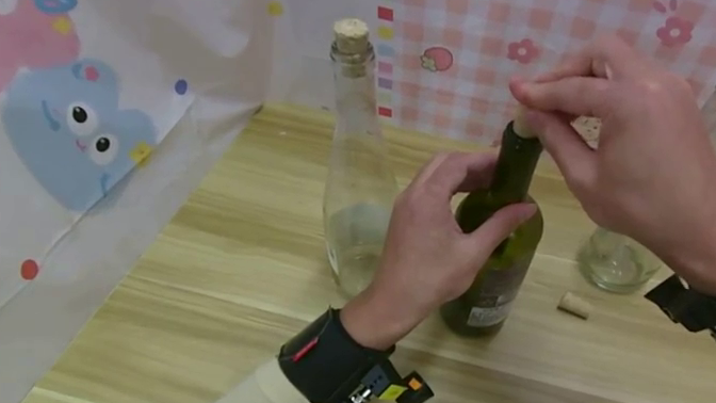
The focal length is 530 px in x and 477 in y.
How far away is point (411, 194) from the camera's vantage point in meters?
0.37

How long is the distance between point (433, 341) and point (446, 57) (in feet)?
1.23

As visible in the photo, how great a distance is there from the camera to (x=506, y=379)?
503mm

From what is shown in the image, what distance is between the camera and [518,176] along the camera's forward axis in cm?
37.2

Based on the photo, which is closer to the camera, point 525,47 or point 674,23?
point 674,23

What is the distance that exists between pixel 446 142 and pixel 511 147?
1.313 feet

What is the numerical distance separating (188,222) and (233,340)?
192 mm

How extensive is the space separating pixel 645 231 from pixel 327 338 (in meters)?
0.22

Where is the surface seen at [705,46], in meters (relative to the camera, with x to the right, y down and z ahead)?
(0.361, -0.182, 0.520)

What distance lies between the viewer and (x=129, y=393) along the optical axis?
0.53m

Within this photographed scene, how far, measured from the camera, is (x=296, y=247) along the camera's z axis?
65.3cm

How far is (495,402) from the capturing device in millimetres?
492

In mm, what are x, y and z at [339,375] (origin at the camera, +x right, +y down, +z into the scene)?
(-13, 134, 369)

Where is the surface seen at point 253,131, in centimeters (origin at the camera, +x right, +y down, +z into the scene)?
(-13.9, -10.4, 77.4)

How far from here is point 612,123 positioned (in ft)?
0.82

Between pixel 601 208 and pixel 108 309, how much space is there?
1.702 ft

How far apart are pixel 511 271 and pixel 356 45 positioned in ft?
0.77

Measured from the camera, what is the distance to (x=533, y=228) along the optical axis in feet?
1.37

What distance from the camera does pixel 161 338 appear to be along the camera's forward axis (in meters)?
0.56
